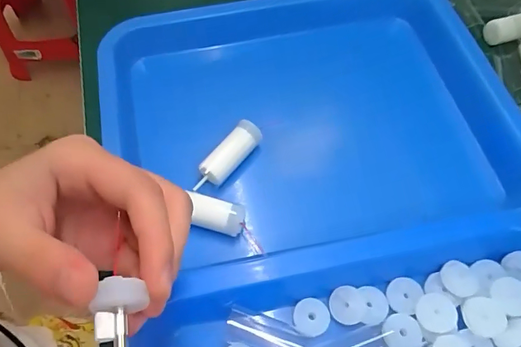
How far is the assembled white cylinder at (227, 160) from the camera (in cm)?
29.4
